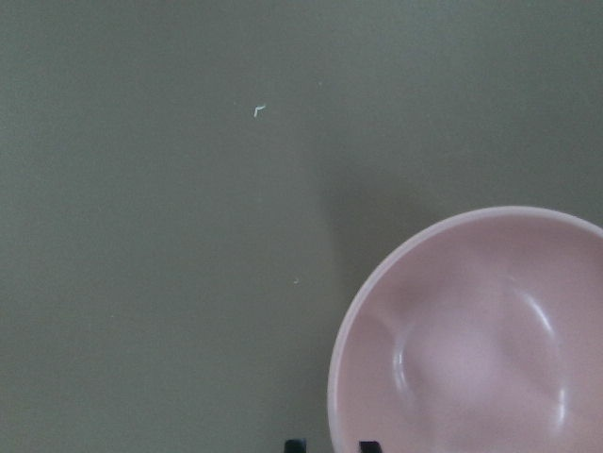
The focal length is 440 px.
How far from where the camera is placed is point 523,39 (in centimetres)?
21.7

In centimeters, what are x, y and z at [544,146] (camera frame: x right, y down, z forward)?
(11.8, -4.0, 21.3)

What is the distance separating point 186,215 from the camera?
0.21 meters

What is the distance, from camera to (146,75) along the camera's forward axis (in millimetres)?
210

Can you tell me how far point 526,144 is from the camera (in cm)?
21.3

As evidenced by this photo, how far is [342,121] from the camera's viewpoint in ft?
0.69

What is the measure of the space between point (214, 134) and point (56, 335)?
0.387ft

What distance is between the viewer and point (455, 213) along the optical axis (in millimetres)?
211

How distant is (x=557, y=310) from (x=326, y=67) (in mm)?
154

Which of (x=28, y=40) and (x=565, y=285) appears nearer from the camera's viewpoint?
(x=565, y=285)

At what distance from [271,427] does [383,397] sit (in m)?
0.05

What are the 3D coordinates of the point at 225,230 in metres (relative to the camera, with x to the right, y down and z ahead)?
(-0.036, 0.001, 0.206)

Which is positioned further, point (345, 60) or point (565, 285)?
point (345, 60)

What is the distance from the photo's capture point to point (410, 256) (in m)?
0.17

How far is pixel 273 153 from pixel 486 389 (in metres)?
0.15

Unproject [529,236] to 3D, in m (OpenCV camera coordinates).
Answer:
(0.090, 0.003, 0.173)

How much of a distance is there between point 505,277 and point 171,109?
0.17 m

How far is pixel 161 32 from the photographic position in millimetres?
212

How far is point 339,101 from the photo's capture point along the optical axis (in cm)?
21.2

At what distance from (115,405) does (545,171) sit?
0.756 feet
